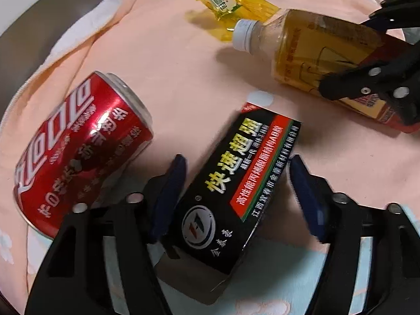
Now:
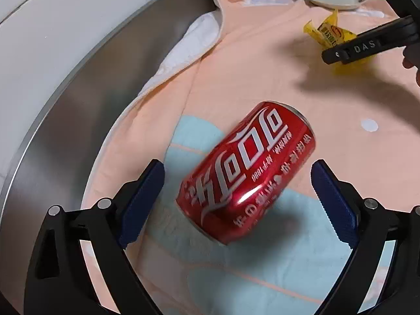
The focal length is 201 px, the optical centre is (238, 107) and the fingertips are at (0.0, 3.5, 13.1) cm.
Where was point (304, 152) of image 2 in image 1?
[115, 131]
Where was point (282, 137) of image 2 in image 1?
[84, 111]
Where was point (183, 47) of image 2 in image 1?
[73, 31]
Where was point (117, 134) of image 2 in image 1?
[8, 125]
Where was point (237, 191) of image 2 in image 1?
[38, 173]
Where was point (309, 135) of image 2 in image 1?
[124, 110]
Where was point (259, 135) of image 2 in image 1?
[66, 111]
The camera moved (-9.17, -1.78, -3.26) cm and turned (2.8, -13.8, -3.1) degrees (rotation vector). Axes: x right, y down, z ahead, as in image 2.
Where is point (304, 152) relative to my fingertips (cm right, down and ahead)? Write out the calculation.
Match in image 1: (115, 131)
Lens distortion: too large to triangulate
Estimated depth: about 14.0 cm
Right of the camera: about 4.9 cm
Down from the camera: about 3.3 cm
From the fingertips = (right, down, depth) - fingertips = (4.9, 3.3, 14.0) - (0.0, 3.5, 13.1) = (4.9, -0.2, 0.9) cm
If I closed now, would that point be between the fingertips? maybe
